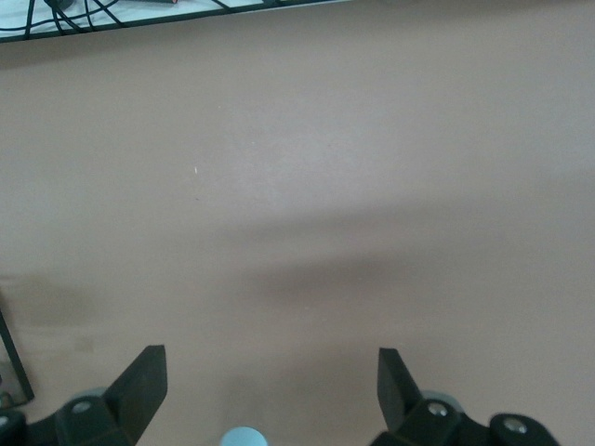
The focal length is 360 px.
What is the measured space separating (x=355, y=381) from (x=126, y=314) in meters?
0.365

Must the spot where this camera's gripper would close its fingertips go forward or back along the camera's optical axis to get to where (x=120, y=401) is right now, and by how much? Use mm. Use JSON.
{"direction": "back", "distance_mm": 51}

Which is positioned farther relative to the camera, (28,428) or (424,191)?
(424,191)

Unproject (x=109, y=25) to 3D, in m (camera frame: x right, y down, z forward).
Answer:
(-0.265, -0.276, 0.495)

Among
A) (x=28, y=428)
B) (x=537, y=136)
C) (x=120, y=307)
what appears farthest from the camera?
(x=120, y=307)

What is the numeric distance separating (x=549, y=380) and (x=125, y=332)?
2.141 feet

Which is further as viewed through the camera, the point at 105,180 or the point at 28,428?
the point at 105,180

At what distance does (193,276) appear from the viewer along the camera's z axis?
538mm

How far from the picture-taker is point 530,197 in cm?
51.3

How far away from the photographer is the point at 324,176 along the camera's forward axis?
0.517m

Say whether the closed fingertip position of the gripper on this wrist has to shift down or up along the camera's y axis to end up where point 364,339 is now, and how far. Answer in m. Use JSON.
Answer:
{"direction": "down", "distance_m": 0.114}

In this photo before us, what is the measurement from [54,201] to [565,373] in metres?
0.812

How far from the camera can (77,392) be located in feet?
1.849

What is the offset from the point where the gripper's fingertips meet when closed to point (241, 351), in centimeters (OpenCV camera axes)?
(-7.9, 13.5, 38.6)

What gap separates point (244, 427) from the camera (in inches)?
22.18

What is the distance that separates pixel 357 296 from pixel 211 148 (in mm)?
305

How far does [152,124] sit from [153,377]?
456mm

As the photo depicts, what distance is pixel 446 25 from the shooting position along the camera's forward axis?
48.9cm

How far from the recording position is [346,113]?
0.507 metres

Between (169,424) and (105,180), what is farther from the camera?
(169,424)

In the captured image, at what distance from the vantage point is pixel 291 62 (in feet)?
1.642

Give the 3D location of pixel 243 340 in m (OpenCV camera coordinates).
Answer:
(-0.086, 0.177, 0.547)

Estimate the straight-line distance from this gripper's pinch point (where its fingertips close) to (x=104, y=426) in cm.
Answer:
7.9

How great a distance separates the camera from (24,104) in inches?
20.31

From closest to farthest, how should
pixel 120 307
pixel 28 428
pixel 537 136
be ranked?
pixel 28 428 < pixel 537 136 < pixel 120 307

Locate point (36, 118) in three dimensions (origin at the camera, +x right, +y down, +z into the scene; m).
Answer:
(-0.383, -0.154, 0.518)

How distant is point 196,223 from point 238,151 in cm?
12.2
